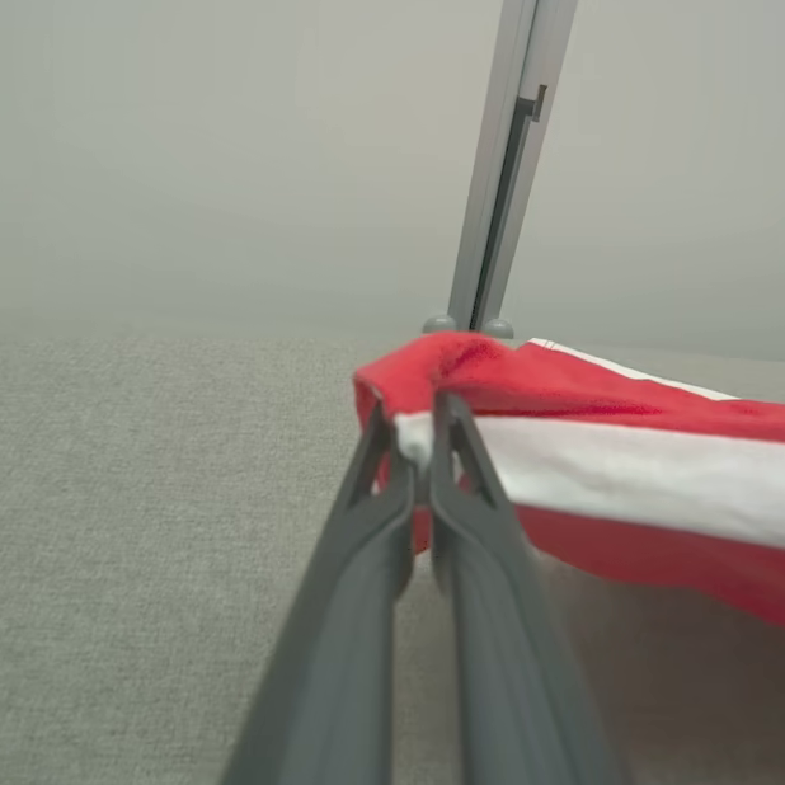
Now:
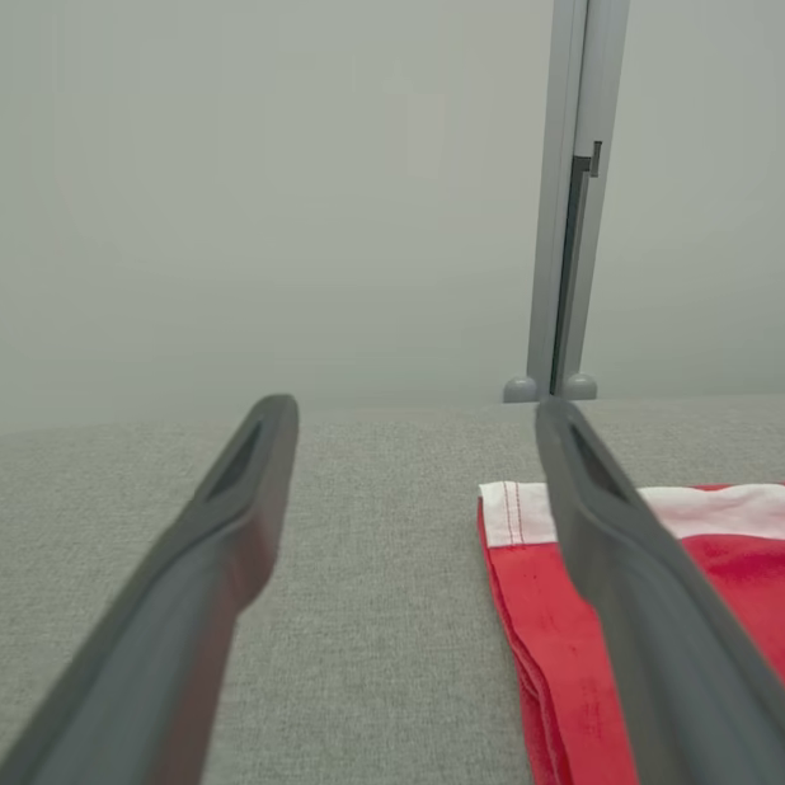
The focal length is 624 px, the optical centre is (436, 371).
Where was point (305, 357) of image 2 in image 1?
[223, 269]
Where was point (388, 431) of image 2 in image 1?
[293, 343]
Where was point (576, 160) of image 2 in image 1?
[519, 102]
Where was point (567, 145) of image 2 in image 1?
[511, 87]
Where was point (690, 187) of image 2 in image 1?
[626, 145]
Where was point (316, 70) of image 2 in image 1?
out of view
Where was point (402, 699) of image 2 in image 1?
[265, 586]
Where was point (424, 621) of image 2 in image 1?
[300, 519]
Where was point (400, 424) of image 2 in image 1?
[307, 339]
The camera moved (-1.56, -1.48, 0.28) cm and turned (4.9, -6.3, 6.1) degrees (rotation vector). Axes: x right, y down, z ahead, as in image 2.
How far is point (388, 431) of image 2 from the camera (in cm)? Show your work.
Same point in image 1: (293, 343)
Lens distortion: small
Corrected for the turn = (293, 343) rotated by (-4.9, 6.3, -6.1) degrees = (364, 408)
Disparity in x = 364 − 388 = -24 px
Pixels from centre = 364 − 436 = -72 px
Depth = (focal length × move right − pixels from centre × move ahead) / disparity = (624 × (-1.56) − (-72) × 0.28) / (-24) = (-973.44 − (-20.16)) / (-24) = -953.28 / (-24) = 39.7 cm
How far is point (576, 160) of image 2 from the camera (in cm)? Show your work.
Same point in image 1: (519, 102)
Lens distortion: small
Corrected for the turn = (519, 102) rotated by (-4.9, 6.3, -6.1) degrees = (560, 148)
Disparity in x = 560 − 576 = -16 px
Pixels from centre = 560 − 436 = 124 px
Depth = (focal length × move right − pixels from centre × move ahead) / disparity = (624 × (-1.56) − 124 × 0.28) / (-16) = (-973.44 − 34.72) / (-16) = -1008.16 / (-16) = 63.0 cm
